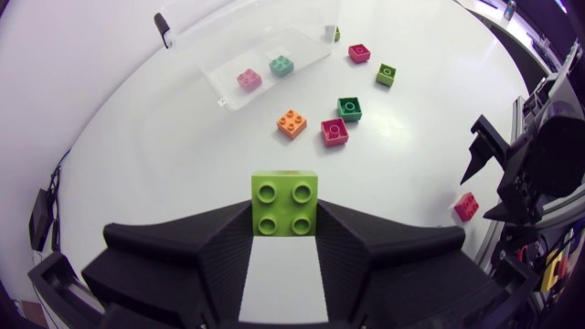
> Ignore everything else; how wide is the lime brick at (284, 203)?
~3.1 cm
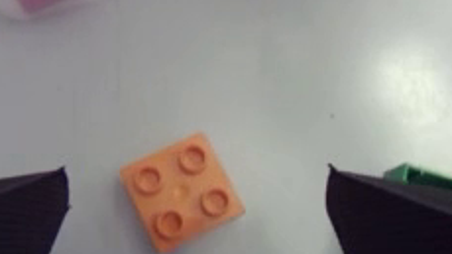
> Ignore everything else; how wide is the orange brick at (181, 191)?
~3.3 cm
